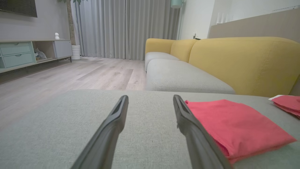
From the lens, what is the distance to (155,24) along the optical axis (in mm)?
3313

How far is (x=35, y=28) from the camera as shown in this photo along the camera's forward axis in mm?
1921

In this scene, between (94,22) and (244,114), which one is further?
(94,22)

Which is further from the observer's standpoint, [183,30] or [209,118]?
[183,30]

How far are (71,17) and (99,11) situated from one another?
32.32 inches

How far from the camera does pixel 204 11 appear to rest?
1.84 meters

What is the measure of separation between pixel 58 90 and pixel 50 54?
1376mm

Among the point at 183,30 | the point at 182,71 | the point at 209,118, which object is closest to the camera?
the point at 209,118

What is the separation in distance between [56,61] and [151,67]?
8.873 ft

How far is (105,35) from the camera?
3.37 meters

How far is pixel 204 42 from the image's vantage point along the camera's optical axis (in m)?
1.33

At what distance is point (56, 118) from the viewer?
0.936 ft

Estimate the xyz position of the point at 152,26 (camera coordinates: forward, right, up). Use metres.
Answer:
(3.330, 0.080, 1.832)

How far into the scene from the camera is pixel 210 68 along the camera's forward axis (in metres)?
1.11

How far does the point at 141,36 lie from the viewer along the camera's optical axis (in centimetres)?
341.4

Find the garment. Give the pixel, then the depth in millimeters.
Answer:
[234,124], 233 millimeters

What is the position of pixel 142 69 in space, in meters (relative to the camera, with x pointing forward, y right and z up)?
(2.486, -0.174, 0.435)

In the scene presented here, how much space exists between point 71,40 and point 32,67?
117.9 centimetres
